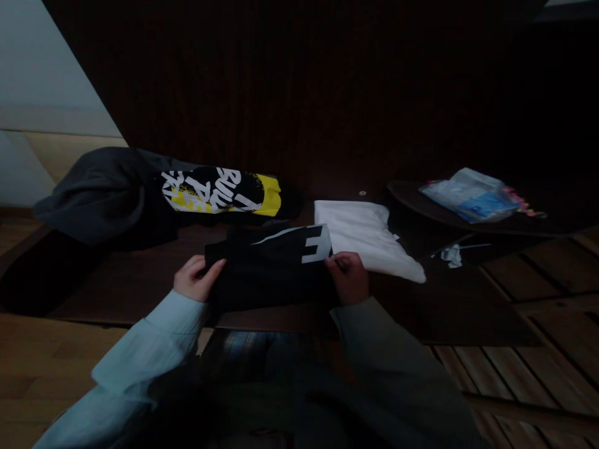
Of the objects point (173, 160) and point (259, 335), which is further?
point (259, 335)

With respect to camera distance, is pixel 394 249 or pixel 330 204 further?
pixel 330 204

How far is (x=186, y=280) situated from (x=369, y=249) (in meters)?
0.388

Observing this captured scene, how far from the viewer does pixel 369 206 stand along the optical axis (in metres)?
0.617

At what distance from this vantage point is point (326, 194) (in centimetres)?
62.8

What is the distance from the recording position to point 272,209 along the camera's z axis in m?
0.477

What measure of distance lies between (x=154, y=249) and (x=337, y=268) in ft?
1.297

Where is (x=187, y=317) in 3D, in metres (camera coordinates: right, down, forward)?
(-0.145, 0.161, 0.231)

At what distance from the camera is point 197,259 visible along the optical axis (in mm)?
273

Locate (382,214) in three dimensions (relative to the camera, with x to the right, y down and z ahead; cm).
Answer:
(23.9, -3.9, 62.4)

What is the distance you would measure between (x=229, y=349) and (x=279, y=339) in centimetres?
12.5

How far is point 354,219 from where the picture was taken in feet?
1.777

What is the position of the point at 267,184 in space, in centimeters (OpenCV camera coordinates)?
(-7.9, -13.0, 46.2)

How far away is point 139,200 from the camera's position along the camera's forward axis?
370mm

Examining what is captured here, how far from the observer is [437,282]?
61.6cm

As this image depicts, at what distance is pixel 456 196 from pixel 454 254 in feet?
0.958

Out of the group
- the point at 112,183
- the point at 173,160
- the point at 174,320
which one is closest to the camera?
the point at 174,320

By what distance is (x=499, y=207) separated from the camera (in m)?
0.445

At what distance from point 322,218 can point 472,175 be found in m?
0.327

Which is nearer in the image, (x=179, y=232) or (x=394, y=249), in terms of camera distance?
(x=179, y=232)

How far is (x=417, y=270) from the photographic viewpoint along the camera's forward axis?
19.00 inches

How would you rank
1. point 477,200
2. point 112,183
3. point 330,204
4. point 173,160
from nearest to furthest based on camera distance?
point 112,183, point 173,160, point 477,200, point 330,204

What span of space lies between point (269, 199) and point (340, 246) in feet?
0.720
